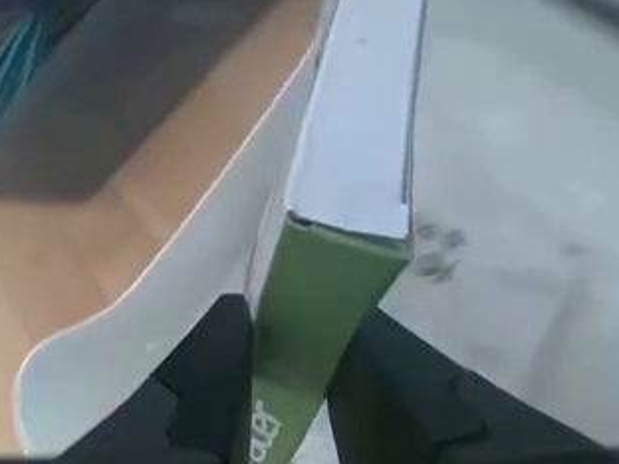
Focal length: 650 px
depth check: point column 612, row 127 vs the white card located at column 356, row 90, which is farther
point column 612, row 127
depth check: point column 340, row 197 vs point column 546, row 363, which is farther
point column 546, row 363
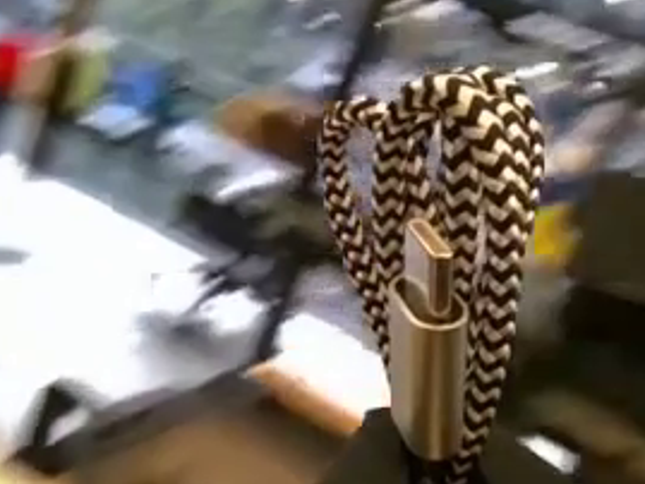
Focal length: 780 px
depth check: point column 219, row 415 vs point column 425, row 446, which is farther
point column 219, row 415
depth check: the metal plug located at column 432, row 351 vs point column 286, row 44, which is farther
point column 286, row 44
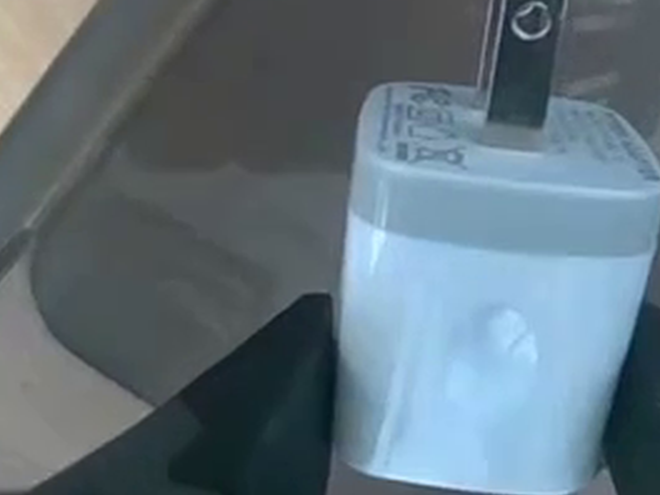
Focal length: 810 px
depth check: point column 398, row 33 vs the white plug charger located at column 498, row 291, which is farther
point column 398, row 33
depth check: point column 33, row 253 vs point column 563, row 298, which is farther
point column 33, row 253
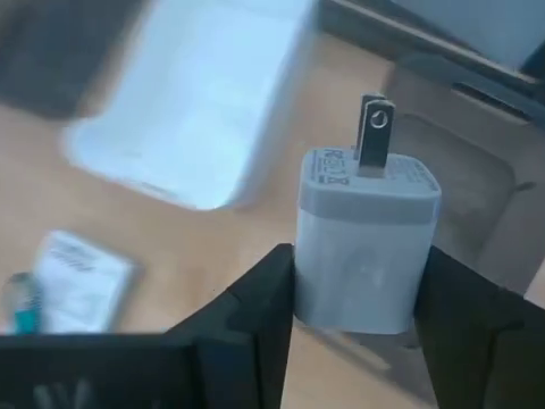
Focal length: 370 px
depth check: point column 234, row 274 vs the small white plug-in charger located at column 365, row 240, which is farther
point column 234, row 274
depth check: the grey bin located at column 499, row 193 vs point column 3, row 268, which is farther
point column 3, row 268
